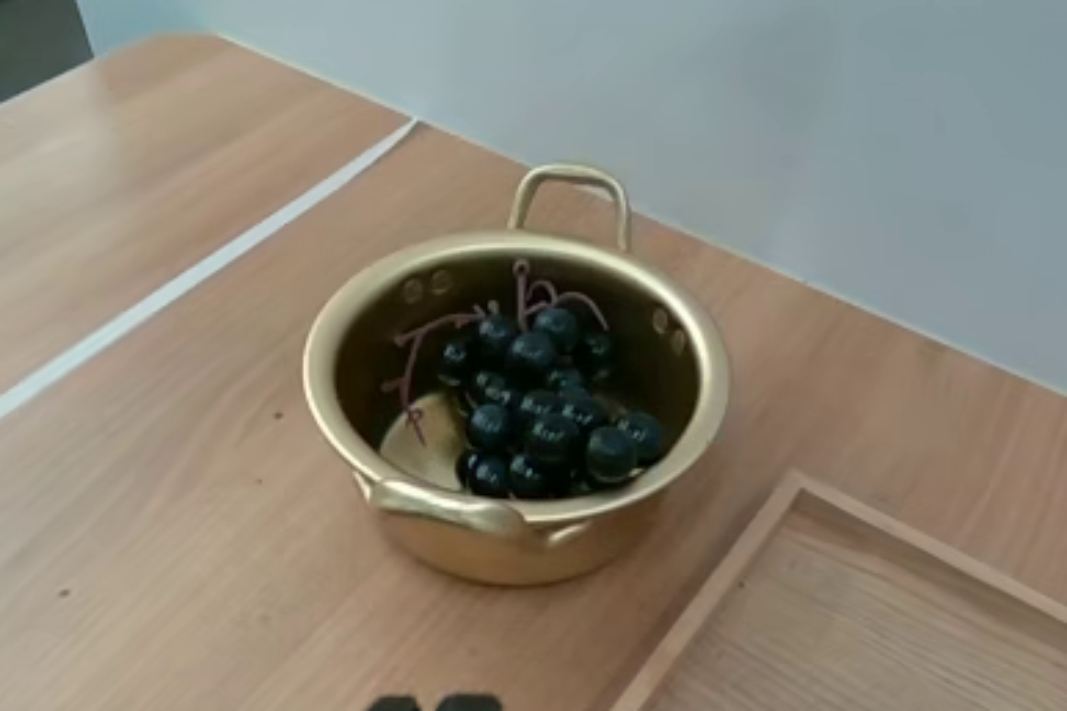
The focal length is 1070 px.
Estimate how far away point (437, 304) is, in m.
0.47
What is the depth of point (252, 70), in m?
0.70
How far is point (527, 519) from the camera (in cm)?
36.5
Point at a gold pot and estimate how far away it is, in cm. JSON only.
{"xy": [503, 541], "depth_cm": 37.6}
